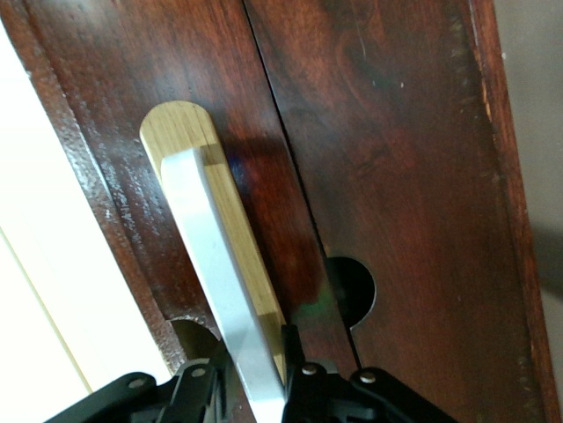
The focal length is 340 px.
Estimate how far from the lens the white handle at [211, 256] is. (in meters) 0.119 m.
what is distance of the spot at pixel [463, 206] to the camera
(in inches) It's about 6.8 in away.
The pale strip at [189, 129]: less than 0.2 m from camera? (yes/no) yes
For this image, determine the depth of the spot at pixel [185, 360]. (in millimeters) The depth is 178 mm.
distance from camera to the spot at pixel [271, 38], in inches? The depth is 5.8 in.
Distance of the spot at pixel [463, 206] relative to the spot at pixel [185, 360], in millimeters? 165 mm
